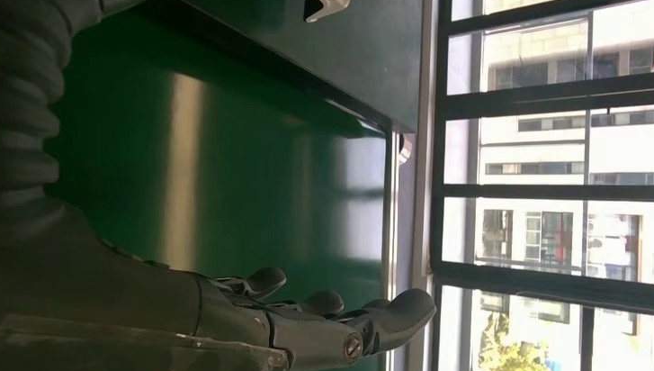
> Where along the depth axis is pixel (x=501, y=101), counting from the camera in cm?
245
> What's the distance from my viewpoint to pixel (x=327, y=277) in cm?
50
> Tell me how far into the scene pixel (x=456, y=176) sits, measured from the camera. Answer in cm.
256
